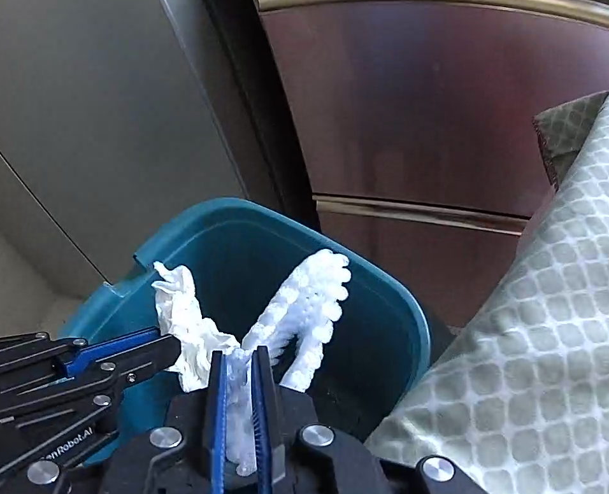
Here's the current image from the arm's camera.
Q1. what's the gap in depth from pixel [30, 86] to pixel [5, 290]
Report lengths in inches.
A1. ~21 inches

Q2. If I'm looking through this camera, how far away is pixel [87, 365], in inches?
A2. ~6 inches

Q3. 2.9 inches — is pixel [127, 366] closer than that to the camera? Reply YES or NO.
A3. NO

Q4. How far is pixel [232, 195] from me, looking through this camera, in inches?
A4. ~21 inches

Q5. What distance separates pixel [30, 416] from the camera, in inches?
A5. ~4 inches

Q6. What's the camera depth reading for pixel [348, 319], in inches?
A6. ~10 inches

